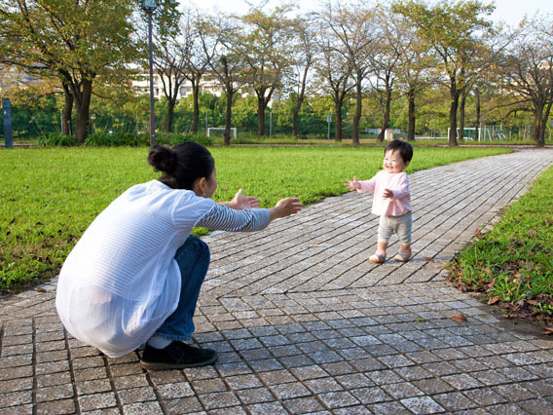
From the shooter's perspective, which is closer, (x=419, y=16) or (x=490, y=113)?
(x=419, y=16)

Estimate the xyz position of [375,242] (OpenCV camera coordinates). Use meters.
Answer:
(1.21, 0.42, 5.87)

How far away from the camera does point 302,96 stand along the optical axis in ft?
135

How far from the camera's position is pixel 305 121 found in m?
62.2

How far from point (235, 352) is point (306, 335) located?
0.51 metres

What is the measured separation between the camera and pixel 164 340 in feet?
8.61

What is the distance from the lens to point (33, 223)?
608cm

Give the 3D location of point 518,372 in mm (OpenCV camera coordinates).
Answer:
(1368, 933, 2692)

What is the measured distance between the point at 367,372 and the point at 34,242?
4.10m

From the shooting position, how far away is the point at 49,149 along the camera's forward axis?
20.2m

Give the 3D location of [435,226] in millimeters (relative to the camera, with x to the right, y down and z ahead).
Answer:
(2239, 267, 6725)

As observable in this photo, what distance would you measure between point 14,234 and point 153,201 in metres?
3.90

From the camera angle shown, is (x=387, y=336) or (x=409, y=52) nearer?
(x=387, y=336)

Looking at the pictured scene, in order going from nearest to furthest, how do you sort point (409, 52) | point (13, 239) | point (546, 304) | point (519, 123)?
point (546, 304) < point (13, 239) < point (409, 52) < point (519, 123)

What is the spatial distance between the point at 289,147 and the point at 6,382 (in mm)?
26702

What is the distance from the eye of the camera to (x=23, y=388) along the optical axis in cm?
250

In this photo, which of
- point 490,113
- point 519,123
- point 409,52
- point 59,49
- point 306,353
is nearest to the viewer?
point 306,353

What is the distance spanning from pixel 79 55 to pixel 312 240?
63.9 feet

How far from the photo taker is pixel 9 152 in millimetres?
17869

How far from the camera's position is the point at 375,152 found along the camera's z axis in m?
23.2

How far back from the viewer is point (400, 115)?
6647 cm

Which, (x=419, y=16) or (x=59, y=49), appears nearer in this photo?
(x=59, y=49)

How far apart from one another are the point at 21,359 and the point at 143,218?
1.25 meters
